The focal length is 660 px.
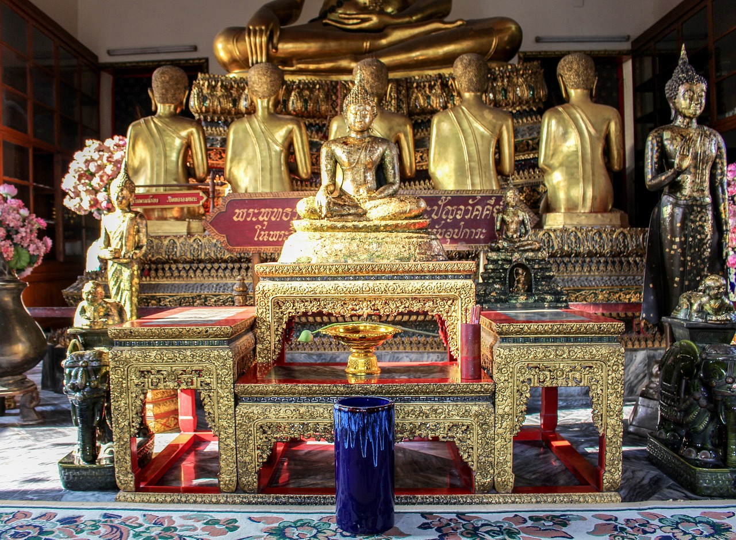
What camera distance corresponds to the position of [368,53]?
664 cm

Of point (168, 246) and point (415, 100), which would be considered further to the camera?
point (415, 100)

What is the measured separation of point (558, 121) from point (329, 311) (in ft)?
11.1

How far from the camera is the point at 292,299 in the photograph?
9.02 feet

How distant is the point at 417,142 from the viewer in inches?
270

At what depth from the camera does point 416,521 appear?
2.23 m

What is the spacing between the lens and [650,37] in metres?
6.62

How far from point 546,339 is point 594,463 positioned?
2.86ft

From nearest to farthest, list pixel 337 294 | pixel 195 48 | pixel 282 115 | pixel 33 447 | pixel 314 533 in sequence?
pixel 314 533 → pixel 337 294 → pixel 33 447 → pixel 282 115 → pixel 195 48

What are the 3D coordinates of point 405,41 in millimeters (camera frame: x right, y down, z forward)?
(376, -2323, 6691)

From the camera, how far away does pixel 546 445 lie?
3.10 m

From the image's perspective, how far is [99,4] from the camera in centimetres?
747

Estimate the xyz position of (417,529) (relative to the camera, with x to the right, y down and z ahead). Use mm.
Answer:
(161, 849, 2154)

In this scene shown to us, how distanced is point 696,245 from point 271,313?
8.09ft

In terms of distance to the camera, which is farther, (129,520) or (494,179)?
(494,179)

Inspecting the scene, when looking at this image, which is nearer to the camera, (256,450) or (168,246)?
(256,450)

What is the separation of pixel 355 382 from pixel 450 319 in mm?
549

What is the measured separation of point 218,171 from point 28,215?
275 cm

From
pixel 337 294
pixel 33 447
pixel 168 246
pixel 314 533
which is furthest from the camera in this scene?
pixel 168 246

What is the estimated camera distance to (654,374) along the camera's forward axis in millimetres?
3391

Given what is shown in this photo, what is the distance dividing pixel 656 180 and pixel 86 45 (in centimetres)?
645

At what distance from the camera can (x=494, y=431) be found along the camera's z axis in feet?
7.87

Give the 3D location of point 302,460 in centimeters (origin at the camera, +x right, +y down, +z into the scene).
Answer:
(-29, 85, 294)
